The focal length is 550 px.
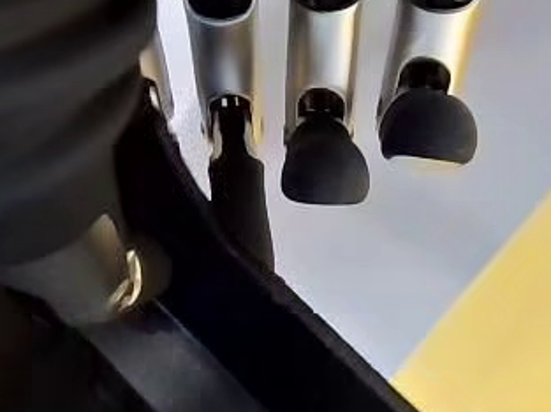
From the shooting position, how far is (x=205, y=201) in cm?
10.3

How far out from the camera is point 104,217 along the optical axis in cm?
8.6

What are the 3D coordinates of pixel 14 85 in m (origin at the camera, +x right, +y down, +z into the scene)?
(-0.026, -0.012, 0.057)

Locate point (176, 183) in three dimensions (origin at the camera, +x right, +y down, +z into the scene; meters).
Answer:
(-0.018, -0.004, 0.104)

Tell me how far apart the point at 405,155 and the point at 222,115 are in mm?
52

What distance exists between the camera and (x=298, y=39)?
147mm

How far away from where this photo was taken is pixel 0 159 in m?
0.07

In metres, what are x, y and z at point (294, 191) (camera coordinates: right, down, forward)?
(0.005, -0.004, 0.144)

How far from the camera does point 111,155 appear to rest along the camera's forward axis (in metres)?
0.08

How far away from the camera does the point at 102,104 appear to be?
0.07 metres

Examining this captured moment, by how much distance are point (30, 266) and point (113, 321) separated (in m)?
0.02

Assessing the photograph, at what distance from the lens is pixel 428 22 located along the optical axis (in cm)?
12.6

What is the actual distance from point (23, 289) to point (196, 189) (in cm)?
3.4

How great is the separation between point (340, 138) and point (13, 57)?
10.1 cm

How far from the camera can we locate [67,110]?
64mm

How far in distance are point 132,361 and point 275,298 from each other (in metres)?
0.03

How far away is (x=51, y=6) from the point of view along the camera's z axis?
0.05 metres
